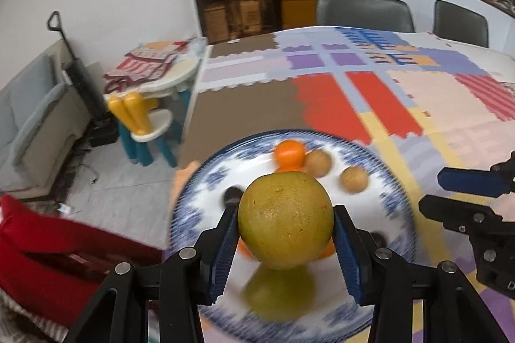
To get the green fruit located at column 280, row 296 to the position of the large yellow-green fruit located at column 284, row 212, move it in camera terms 2 mm to the right, 58 mm up and 18 mm back.
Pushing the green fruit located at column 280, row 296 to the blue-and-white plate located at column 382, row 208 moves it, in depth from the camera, farther
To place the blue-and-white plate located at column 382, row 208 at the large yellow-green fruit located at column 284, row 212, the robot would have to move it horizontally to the left in the image.
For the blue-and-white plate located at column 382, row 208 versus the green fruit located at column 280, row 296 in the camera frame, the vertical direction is up.
